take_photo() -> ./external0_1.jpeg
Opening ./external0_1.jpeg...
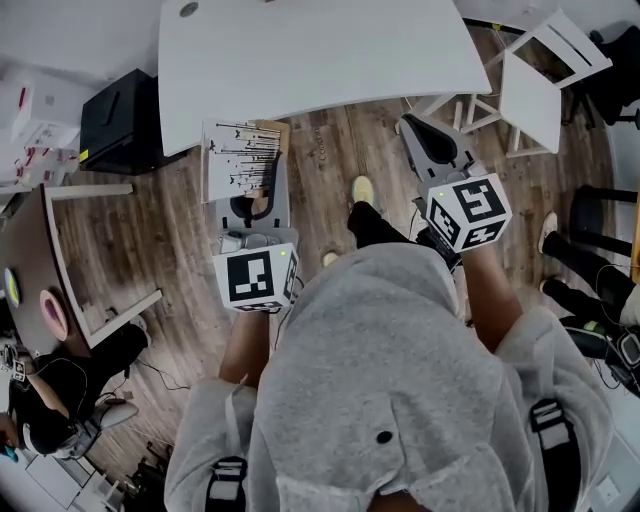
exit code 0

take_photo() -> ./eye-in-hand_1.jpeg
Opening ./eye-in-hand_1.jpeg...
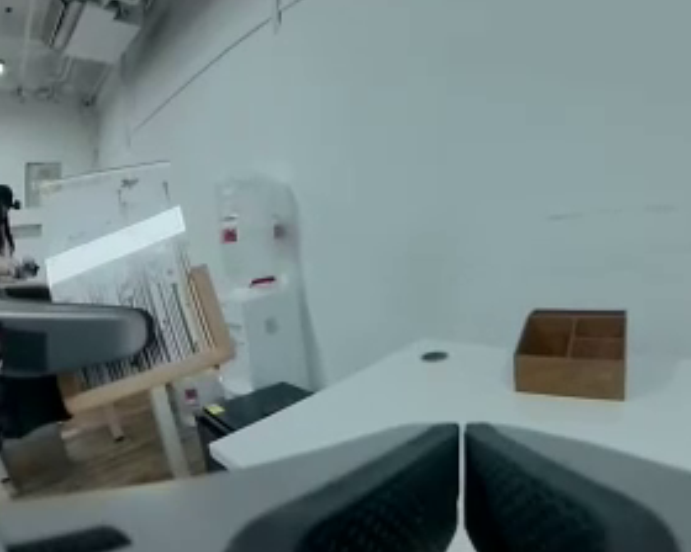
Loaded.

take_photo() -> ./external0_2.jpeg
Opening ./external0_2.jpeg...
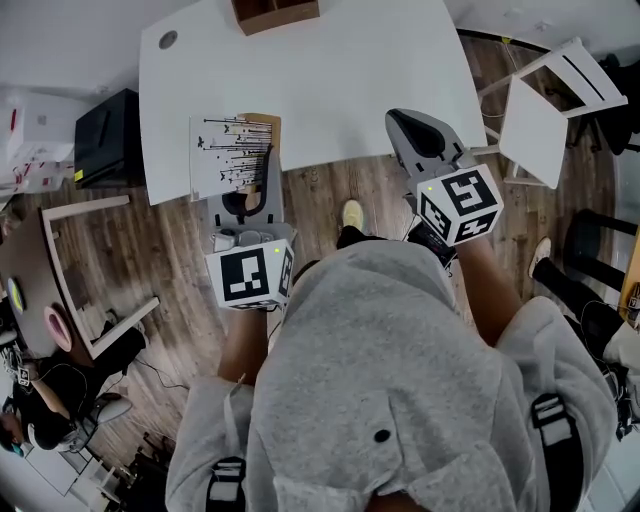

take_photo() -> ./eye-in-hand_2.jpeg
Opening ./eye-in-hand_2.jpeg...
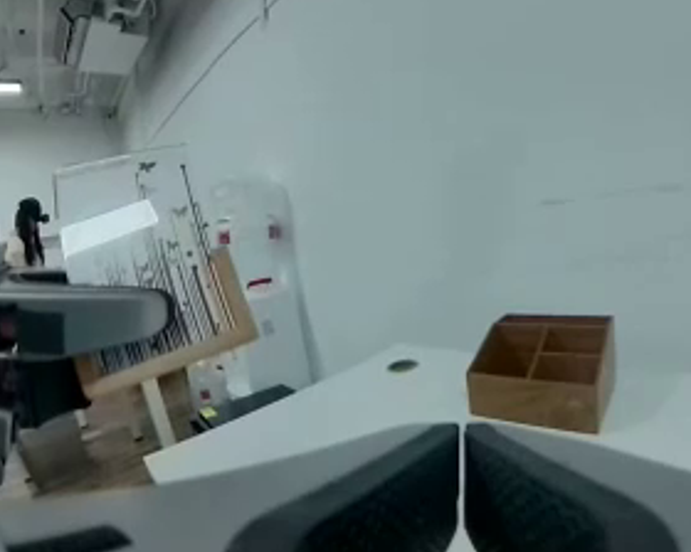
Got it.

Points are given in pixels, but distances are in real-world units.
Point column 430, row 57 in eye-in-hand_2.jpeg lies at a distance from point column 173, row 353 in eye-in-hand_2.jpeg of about 979 mm.
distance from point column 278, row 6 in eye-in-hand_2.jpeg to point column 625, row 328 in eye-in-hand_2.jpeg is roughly 1801 mm
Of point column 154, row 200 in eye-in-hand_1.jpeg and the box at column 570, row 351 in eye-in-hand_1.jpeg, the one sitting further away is the box at column 570, row 351 in eye-in-hand_1.jpeg.
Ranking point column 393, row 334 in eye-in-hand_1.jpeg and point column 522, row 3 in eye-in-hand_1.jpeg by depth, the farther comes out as point column 393, row 334 in eye-in-hand_1.jpeg.
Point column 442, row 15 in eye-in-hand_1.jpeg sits 974 mm from the camera.
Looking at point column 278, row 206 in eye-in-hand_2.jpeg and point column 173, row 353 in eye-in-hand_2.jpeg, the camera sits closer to point column 173, row 353 in eye-in-hand_2.jpeg.
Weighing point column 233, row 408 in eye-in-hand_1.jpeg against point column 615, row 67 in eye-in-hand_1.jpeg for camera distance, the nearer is point column 615, row 67 in eye-in-hand_1.jpeg.
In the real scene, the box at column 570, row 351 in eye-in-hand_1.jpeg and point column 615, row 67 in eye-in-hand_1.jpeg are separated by 706 mm, point to point.
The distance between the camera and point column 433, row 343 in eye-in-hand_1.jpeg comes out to 940 mm.
